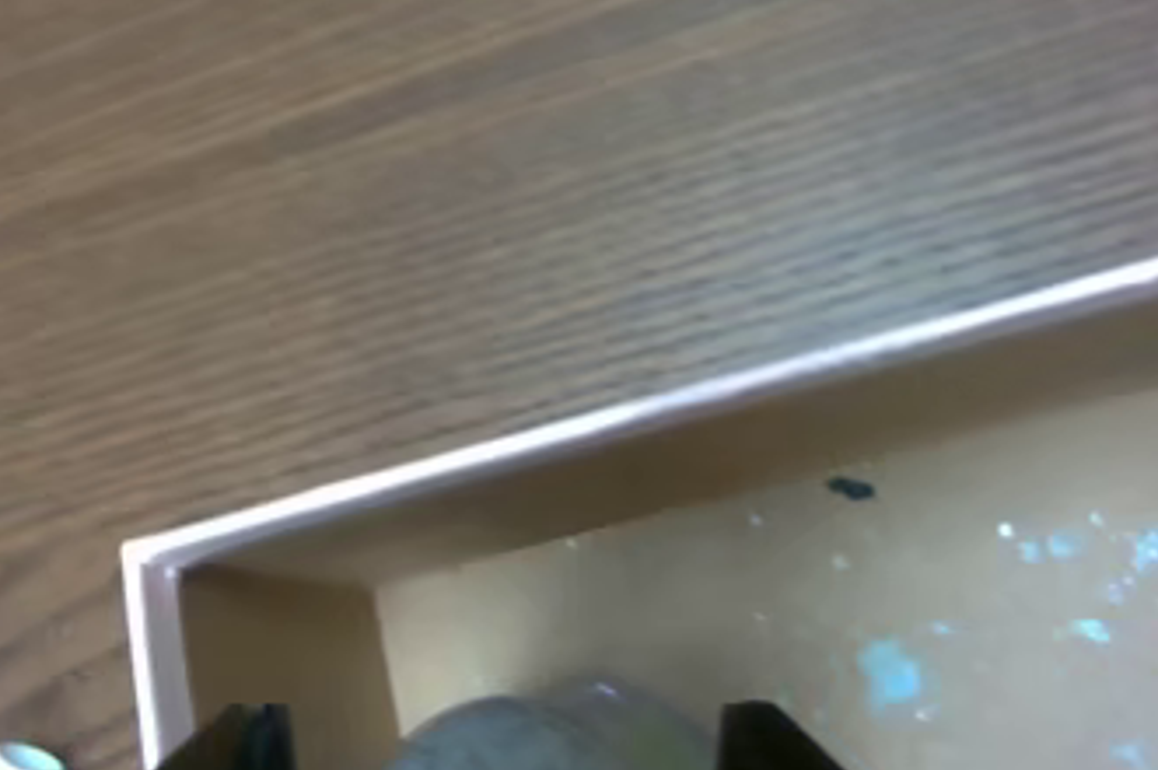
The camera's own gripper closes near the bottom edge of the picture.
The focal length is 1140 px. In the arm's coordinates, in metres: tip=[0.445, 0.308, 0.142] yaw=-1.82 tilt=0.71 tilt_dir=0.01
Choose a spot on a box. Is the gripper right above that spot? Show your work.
Box: at (1142, 540)
Where the gripper would land: (638, 692)
Offset right in the picture ≈ 0.098 m
Offset up in the picture ≈ 0.029 m
Picture right, in the arm's axes = (cos(yaw), sin(yaw)) = (cos(-1.82), sin(-1.82)) = (-0.247, -0.969)
Picture up, in the arm's axes = (-sin(yaw), cos(yaw)) = (0.969, -0.247)
Move = offset right × picture right + offset up × picture up = 0.098 × (-0.247, -0.969) + 0.029 × (0.969, -0.247) = (0.004, -0.102) m
Goal = tip + move = (0.445, 0.308) + (0.004, -0.102) = (0.449, 0.206) m
Length of the move = √(0.004² + (-0.102)²) = 0.102 m
Lined up (within 0.02 m)? 0.102 ≥ 0.02, so no
